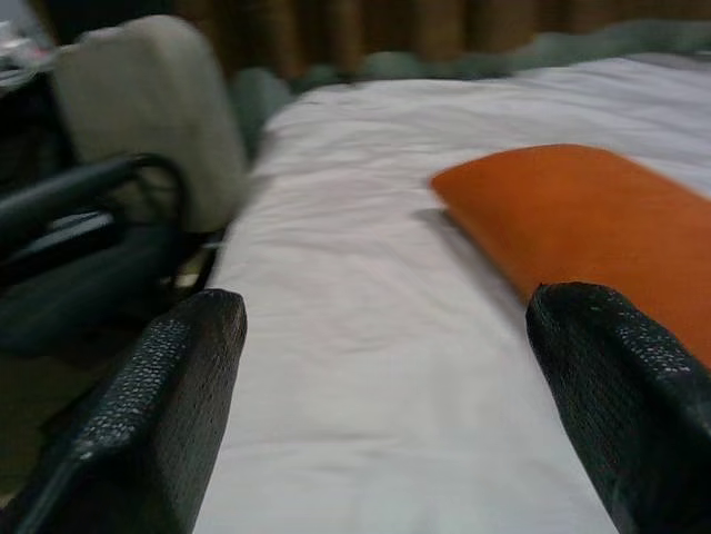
**What's the distance between the surface at (x=329, y=264) and the surface at (x=307, y=207)?
A: 0.147 metres
B: 0.040 metres
C: 0.077 metres**
A: 0.147 metres

**In this picture, how far from the camera is the surface at (x=307, y=207)?
A: 0.370 metres
B: 0.642 metres**
B: 0.642 metres

**Where along the depth axis is the surface at (x=480, y=402), counting from the camera?
A: 0.672 metres
B: 0.175 metres
C: 0.343 metres
D: 1.318 metres**
C: 0.343 metres

